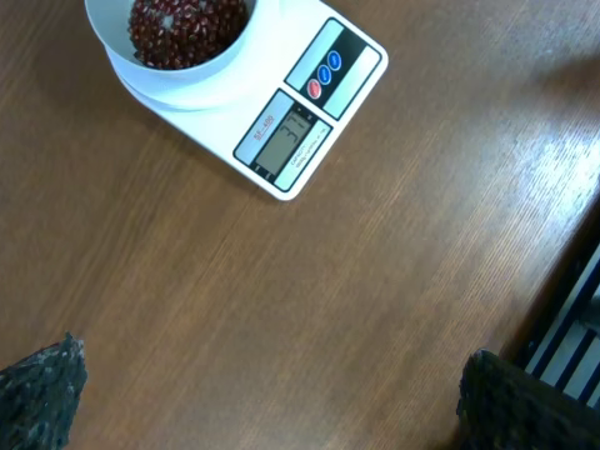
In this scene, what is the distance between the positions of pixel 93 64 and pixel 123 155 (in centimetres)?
8.8

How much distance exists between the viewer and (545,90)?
1.177ft

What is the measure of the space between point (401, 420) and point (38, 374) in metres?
0.328

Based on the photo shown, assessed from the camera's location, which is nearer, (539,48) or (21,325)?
(21,325)

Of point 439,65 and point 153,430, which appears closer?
point 153,430

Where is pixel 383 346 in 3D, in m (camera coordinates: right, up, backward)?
(0.069, -0.102, -0.344)

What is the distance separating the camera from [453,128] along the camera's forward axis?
1.165 ft

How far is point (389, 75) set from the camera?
0.356m

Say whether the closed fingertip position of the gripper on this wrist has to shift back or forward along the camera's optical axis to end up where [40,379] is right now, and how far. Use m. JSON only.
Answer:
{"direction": "back", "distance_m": 0.019}

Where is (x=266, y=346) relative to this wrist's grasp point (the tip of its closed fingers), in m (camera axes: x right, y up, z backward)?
(-0.023, -0.069, -0.247)

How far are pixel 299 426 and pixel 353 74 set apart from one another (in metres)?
0.297

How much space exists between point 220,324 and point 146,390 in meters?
0.085

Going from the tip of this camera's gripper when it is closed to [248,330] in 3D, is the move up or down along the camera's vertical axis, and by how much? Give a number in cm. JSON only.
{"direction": "down", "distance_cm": 5.6}

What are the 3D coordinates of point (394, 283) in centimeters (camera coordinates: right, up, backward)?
(7.9, -4.9, -34.7)

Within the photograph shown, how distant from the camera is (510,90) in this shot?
0.358m

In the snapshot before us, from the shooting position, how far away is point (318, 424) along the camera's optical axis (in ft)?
1.114

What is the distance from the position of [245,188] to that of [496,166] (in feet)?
0.708

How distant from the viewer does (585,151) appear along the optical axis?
357mm

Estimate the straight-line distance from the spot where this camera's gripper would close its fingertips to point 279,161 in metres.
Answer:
0.253

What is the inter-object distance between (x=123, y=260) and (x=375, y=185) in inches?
8.92

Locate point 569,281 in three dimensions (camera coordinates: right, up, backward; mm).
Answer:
(218, -46, -338)

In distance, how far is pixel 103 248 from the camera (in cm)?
34.3

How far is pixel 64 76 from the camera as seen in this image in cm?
35.0

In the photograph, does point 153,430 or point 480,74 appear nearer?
point 153,430

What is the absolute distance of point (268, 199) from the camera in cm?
34.8
